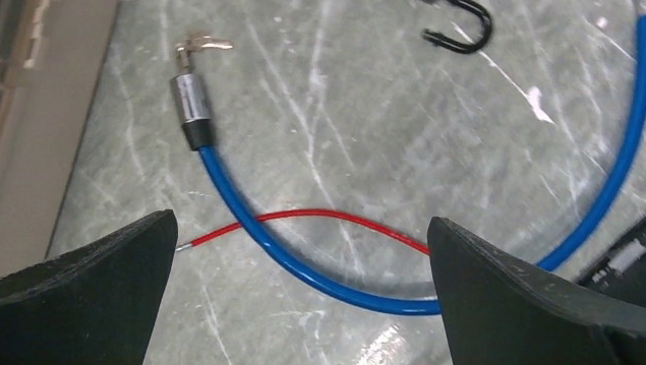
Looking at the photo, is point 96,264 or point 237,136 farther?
point 237,136

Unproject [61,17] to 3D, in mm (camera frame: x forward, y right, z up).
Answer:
(293, -179, 113)

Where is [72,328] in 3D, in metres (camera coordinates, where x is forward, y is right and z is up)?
(0.088, -0.050, -0.030)

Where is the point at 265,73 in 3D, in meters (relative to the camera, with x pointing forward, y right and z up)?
(0.368, -0.049, 0.092)

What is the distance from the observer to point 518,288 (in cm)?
8.6

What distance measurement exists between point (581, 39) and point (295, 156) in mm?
251

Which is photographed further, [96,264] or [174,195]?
[174,195]

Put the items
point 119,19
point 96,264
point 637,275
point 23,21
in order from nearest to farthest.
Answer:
point 96,264 → point 23,21 → point 637,275 → point 119,19

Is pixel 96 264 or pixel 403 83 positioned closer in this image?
pixel 96 264

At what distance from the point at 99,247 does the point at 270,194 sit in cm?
26.3

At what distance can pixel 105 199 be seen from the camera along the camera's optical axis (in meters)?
0.378

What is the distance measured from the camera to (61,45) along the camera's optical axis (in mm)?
303

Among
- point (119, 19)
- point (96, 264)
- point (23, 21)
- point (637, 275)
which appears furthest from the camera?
point (119, 19)

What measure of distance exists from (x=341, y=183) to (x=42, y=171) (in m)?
0.231

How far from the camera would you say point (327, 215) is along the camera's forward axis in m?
0.364

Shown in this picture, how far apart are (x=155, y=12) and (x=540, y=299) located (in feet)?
1.265

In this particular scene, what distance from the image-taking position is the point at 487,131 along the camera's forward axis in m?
0.357

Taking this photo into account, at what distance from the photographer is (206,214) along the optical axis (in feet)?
1.223

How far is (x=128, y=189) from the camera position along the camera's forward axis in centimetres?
37.7

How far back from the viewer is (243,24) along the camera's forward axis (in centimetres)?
36.9

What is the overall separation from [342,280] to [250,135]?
0.143 meters

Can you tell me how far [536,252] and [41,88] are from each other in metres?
0.390

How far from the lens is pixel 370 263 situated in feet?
1.196
